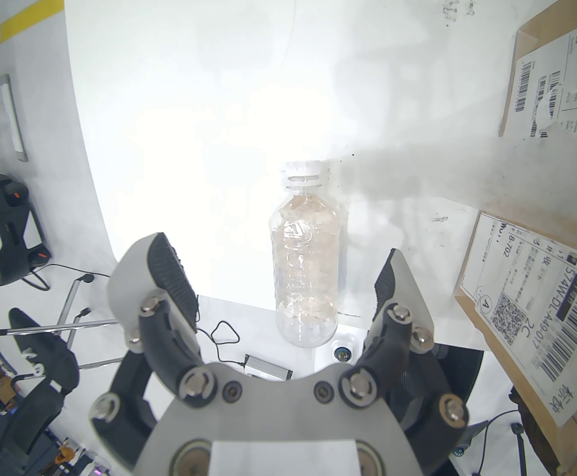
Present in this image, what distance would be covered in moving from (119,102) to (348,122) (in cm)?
25.9

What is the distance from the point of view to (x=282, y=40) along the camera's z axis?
0.177 meters

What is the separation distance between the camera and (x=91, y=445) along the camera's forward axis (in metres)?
2.686

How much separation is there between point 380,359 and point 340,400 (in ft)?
0.068

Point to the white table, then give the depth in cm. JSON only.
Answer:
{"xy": [203, 112], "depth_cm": 21.8}

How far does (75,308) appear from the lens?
62.94 inches

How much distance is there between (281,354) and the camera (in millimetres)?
1181

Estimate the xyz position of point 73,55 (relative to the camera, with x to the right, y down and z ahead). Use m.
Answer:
(-0.252, -0.223, 0.228)

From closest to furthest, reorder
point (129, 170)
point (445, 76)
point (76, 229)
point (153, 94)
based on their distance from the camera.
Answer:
1. point (445, 76)
2. point (153, 94)
3. point (129, 170)
4. point (76, 229)

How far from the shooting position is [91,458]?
294.4cm

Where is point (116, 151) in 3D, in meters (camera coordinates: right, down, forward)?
(-0.209, -0.111, 0.263)

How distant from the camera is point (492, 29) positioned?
5.34 inches

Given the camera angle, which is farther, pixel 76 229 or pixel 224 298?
pixel 76 229

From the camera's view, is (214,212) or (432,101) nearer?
(432,101)

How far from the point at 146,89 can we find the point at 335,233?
25.4 centimetres

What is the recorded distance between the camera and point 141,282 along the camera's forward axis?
89 mm

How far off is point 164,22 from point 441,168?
297 mm

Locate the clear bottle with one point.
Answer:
[306, 271]

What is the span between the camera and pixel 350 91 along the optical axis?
179 mm
